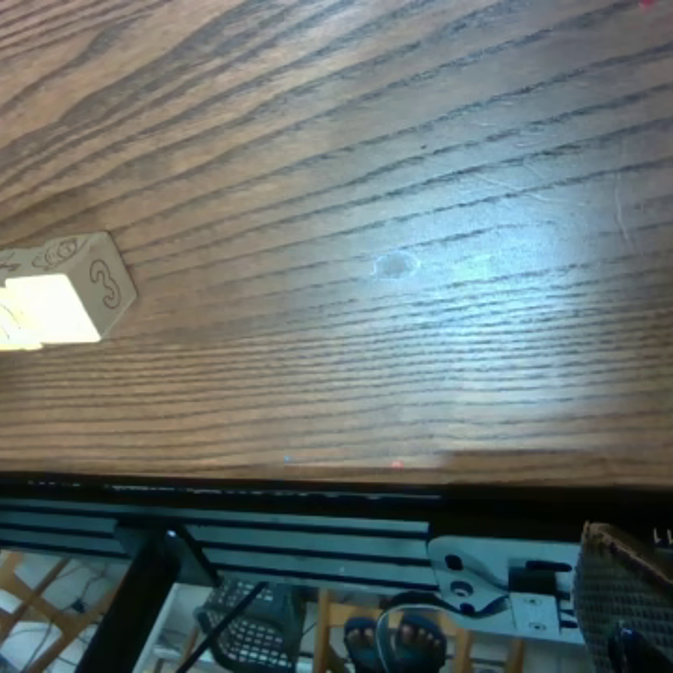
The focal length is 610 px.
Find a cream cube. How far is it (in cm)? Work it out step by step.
Pixel: (73, 288)
Endpoints: (31, 317), (122, 261)
Apparent span = sqrt((122 - 31)**2 + (317 - 261)**2) = 107 px
Physical span ~ 3.9 cm
Depth = focal length * physical span / apparent span = 610 * 3.9 / 107 = 22.2 cm
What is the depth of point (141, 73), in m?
0.184
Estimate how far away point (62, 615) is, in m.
2.453
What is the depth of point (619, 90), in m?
0.147
